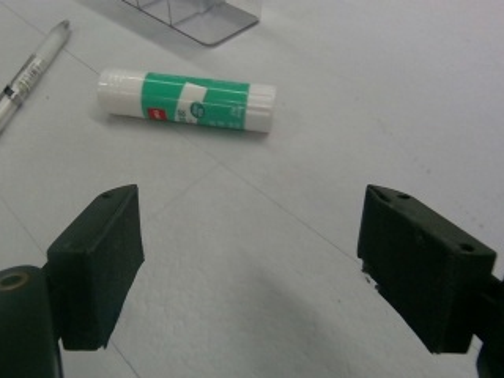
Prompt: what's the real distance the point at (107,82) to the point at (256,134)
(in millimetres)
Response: 86 mm.

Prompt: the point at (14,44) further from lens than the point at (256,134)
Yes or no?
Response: Yes.

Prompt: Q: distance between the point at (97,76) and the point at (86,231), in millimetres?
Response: 181 mm.

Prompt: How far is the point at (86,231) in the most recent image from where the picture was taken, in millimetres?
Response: 71 mm.

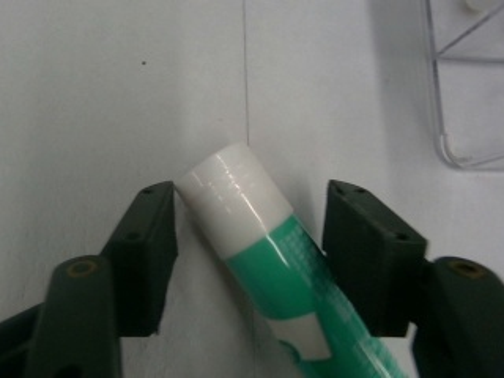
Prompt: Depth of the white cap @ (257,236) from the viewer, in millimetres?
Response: 91 mm.

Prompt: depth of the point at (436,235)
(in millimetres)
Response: 126 mm.

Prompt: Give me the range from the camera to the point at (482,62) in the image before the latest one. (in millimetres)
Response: 251 mm.

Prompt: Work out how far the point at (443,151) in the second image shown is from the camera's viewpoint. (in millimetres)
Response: 131 mm.

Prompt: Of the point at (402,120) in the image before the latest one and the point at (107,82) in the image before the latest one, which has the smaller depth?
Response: The point at (107,82) in the image before the latest one.

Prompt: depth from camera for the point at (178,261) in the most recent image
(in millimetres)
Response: 110 mm.

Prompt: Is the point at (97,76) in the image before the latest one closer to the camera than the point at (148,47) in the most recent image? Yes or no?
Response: No.

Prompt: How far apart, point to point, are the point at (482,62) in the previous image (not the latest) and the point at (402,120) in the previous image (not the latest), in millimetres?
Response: 94 mm.

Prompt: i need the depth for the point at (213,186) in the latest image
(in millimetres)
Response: 92 mm.

